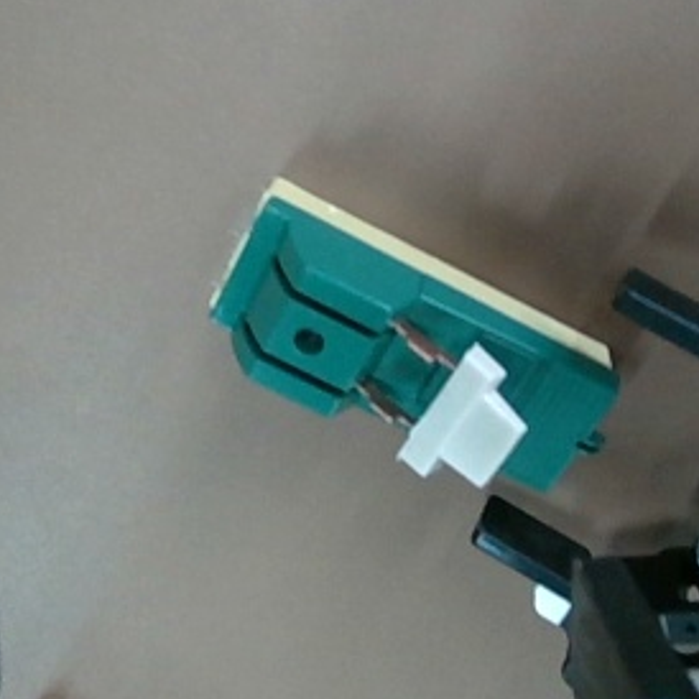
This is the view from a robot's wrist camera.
1. width check, the green load switch at [345, 317] vs 1.1in: is it wider
Yep.
2. What is the maximum extent of the green load switch at [345, 317]?
About 4.8in.
3. From this vantage point, how far off is the green load switch at [345, 317]?
Around 10.7in.
